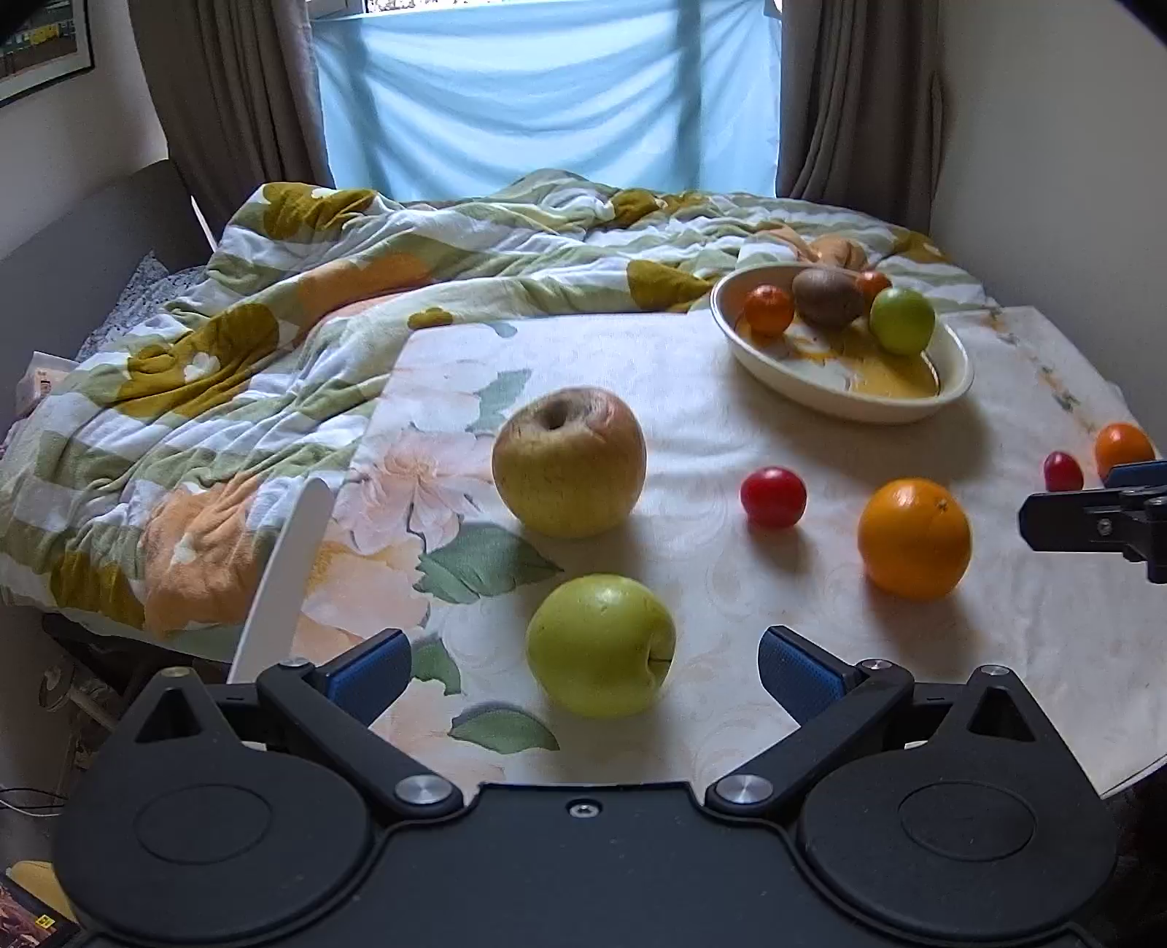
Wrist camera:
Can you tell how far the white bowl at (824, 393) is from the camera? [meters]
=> 0.280 meters.
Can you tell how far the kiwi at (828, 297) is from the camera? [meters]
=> 0.351 meters.
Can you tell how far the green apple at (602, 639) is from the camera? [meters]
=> 0.177 meters.
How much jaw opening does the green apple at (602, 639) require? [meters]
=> 0.051 meters.
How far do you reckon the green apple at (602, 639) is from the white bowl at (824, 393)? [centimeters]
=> 19.7 centimeters.
